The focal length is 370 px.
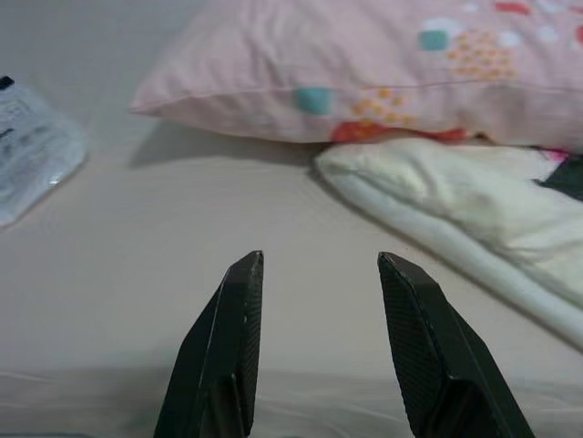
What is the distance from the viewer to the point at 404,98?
0.35 metres

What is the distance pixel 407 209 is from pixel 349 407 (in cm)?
19.0

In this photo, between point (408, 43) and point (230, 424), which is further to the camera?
point (408, 43)

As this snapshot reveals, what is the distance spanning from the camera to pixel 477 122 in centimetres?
36.1

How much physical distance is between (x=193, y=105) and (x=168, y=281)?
175 millimetres

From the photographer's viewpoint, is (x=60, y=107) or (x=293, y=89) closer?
(x=293, y=89)

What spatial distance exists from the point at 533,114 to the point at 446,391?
0.37 m

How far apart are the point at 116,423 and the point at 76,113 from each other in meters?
0.41

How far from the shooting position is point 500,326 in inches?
13.22

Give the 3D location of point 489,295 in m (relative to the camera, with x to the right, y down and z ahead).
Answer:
(0.184, 0.073, 0.350)

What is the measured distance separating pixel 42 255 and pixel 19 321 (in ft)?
0.23

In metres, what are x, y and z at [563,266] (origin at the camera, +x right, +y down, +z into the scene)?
(0.230, 0.042, 0.318)

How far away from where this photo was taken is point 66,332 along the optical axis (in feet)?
1.14

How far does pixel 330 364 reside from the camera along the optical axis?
1.071 feet

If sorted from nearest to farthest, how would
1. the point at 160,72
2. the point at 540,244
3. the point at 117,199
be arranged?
the point at 540,244 < the point at 160,72 < the point at 117,199

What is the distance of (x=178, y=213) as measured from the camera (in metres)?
0.41

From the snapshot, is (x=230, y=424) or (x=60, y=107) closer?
(x=230, y=424)

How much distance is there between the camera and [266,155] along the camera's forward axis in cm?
45.7

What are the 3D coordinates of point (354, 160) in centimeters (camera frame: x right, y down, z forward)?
(6.2, -5.6, 37.4)

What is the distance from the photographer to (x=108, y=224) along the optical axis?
1.348 ft

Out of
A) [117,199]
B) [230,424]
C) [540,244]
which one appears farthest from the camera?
[117,199]

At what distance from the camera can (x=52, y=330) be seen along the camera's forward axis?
348 millimetres

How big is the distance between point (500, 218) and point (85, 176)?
0.46m
